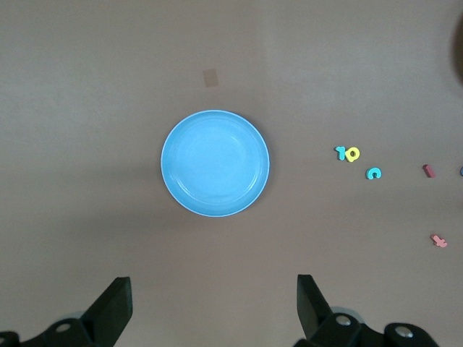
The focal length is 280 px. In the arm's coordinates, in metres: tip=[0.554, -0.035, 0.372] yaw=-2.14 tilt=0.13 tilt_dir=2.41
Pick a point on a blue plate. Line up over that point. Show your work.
Blue plate: at (214, 157)
Going straight down, the gripper lands at: (232, 167)
Gap right in the image: about -0.033 m
Gap up in the image: about 0.019 m
Image right, in the arm's axes = (cos(yaw), sin(yaw)) = (cos(-2.14), sin(-2.14)) = (-0.539, -0.842)
Image up, in the arm's axes = (-sin(yaw), cos(yaw)) = (0.842, -0.539)
Move = gap right * image right + gap up * image up = -0.033 * (-0.539, -0.842) + 0.019 * (0.842, -0.539) = (0.034, 0.018) m
New position = tip + move = (0.554, -0.035) + (0.034, 0.018) = (0.588, -0.017) m
Distance to move = sqrt(0.034^2 + 0.018^2) = 0.038 m
Lined up before the move (within 0.02 m)? 0.038 >= 0.02, so no
